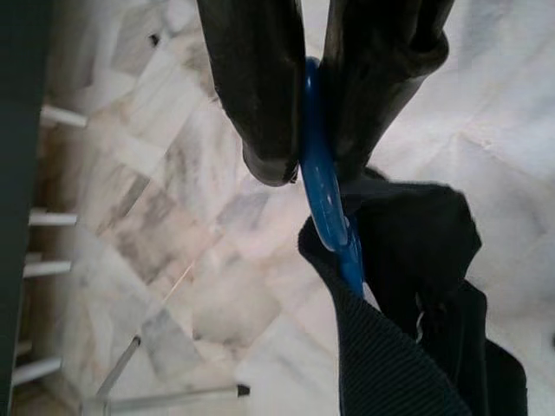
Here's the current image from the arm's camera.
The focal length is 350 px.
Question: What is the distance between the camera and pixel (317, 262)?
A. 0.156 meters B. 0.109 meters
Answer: B

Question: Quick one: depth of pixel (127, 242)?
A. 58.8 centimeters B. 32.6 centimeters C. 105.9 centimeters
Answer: C

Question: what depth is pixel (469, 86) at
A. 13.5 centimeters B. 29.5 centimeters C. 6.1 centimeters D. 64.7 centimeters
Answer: D

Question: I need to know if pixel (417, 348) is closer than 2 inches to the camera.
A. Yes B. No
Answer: B

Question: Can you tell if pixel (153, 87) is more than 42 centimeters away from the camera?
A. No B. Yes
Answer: B

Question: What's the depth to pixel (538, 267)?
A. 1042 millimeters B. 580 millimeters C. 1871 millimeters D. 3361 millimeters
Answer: B

